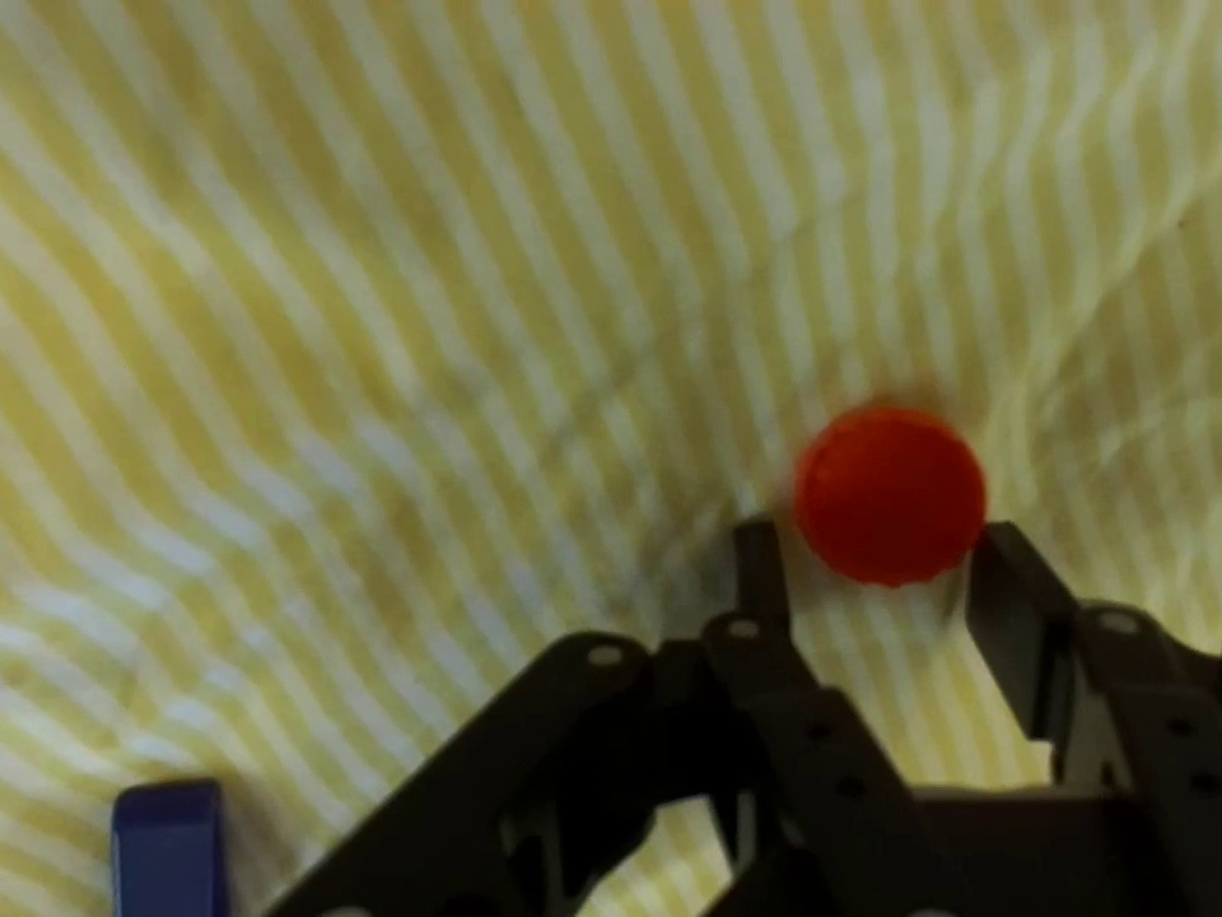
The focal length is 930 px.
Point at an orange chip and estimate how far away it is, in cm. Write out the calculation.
Location: (890, 496)
Opposite edges: (822, 430), (960, 567)
Apparent span = sqrt((960 - 822)^2 + (567 - 430)^2) = 194 px
True span: about 3.5 cm
Depth = focal length * true span / apparent span = 930 * 3.5 / 194 = 16.8 cm
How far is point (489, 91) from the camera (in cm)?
11.8
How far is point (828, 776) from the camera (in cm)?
9.0
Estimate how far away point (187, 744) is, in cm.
14.9
